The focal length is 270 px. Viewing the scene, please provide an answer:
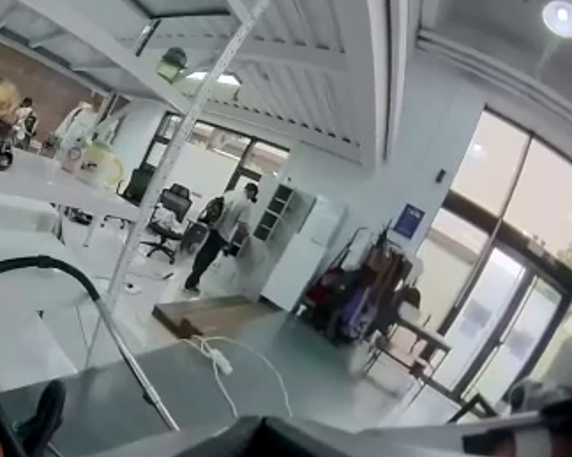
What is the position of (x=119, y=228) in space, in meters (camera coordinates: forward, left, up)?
(4.050, 2.811, 0.096)

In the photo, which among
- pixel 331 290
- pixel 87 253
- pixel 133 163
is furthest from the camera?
pixel 133 163

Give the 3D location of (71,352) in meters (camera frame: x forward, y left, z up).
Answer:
(1.079, 1.183, -0.636)

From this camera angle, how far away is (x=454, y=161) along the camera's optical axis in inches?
149.87

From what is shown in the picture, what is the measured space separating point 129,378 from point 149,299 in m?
1.543

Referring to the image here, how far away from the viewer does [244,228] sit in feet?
13.101

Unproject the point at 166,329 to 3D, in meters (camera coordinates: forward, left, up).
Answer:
(2.025, 1.024, -0.844)

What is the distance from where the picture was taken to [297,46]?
8.281 feet

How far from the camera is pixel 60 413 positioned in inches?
15.31

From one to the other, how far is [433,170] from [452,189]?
17.86 inches

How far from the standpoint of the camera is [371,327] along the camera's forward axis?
11.187 feet

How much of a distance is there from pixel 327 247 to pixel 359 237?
1.523 ft

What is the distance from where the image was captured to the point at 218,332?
6.152 ft

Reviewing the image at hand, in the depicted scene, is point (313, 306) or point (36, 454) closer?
point (36, 454)

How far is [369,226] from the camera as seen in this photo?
3890 millimetres

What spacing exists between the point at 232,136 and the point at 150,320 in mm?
4070

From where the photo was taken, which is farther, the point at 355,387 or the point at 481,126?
the point at 481,126

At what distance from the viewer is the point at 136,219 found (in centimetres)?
90.1

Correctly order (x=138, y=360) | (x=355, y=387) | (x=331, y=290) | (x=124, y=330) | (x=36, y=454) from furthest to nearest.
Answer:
(x=331, y=290)
(x=355, y=387)
(x=124, y=330)
(x=138, y=360)
(x=36, y=454)

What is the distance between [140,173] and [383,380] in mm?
5210

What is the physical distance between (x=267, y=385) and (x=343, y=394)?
88.1cm

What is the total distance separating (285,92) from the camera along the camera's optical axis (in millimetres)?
3653

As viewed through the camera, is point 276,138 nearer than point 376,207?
No
